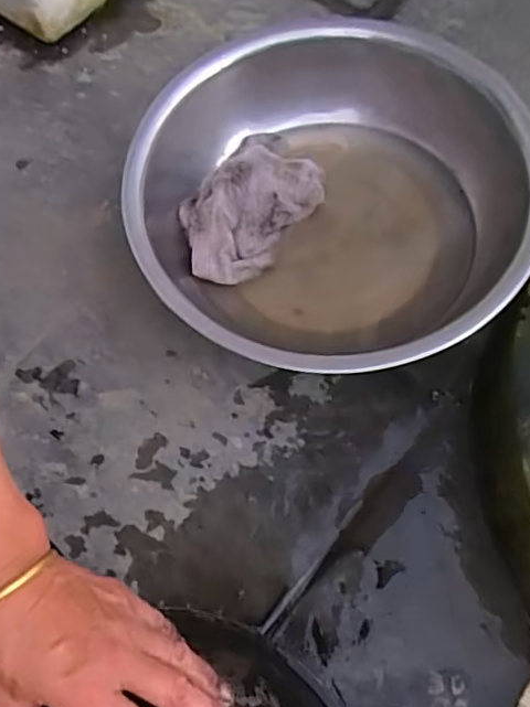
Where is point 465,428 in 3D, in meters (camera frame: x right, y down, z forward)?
(0.159, 0.060, 0.491)

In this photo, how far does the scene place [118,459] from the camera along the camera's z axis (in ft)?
1.61

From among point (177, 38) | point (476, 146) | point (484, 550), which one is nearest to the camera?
point (484, 550)

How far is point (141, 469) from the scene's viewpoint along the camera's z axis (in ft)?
1.60

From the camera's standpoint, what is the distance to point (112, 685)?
306mm

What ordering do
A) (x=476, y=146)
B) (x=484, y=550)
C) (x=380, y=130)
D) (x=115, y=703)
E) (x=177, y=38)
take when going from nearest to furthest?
(x=115, y=703) < (x=484, y=550) < (x=476, y=146) < (x=380, y=130) < (x=177, y=38)

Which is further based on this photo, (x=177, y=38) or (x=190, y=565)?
(x=177, y=38)

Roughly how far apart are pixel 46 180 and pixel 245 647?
0.46 m

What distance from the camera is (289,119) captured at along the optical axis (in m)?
0.58

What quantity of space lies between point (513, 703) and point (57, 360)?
435 mm

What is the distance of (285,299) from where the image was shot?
0.53 m

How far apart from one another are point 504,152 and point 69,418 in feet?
1.34

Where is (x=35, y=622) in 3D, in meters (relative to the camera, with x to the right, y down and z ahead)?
(-0.113, 0.133, 0.299)

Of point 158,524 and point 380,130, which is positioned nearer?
point 158,524

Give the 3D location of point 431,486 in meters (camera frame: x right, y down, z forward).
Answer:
(0.128, 0.103, 0.473)

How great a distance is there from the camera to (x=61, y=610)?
0.31m

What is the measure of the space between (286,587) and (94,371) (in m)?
0.24

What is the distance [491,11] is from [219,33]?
0.29 m

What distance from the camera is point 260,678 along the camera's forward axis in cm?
37.5

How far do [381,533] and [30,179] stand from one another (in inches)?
18.33

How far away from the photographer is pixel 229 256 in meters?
0.53

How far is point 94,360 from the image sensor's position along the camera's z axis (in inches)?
20.90

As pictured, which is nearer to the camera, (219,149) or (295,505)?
(295,505)
